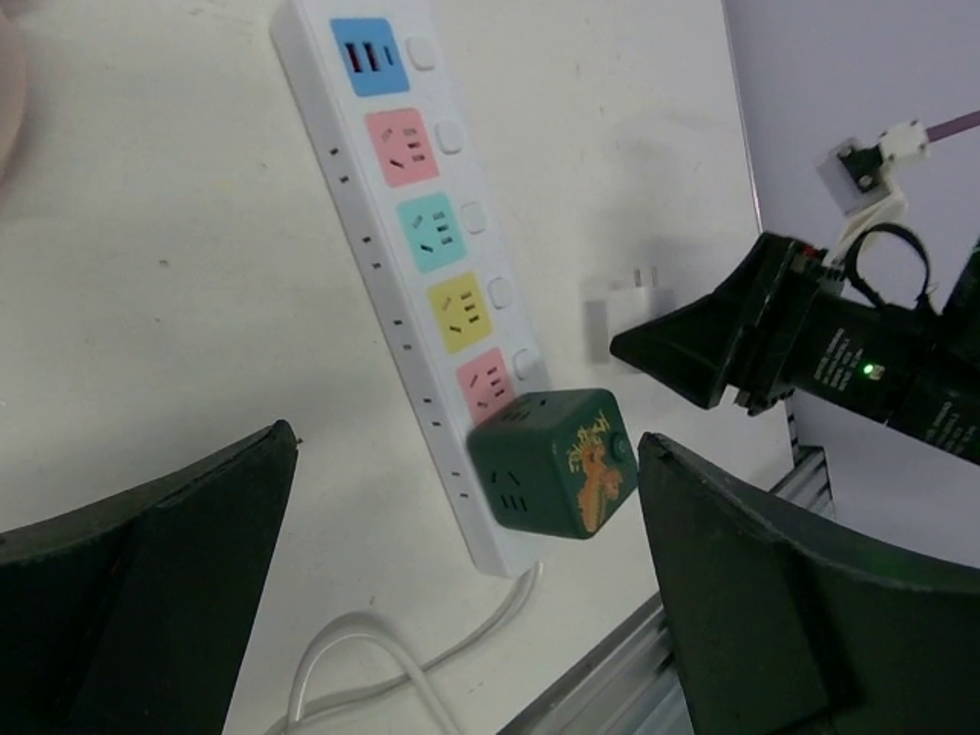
Q1. In image pixel coordinates, with x growing rightward, does the dark green cube adapter @ 553,458 have a smaller x value than the white power strip @ 362,60?
A1. no

Q2. Ranking the objects by how close they appear to the image's bottom edge, closest first, does the dark green cube adapter @ 553,458 rank above the white power strip @ 362,60?
A2. yes

Q3. Counting the white power strip @ 362,60 and the dark green cube adapter @ 553,458, how many lie further left in the image than the dark green cube adapter @ 553,458: one or none?
A3. one

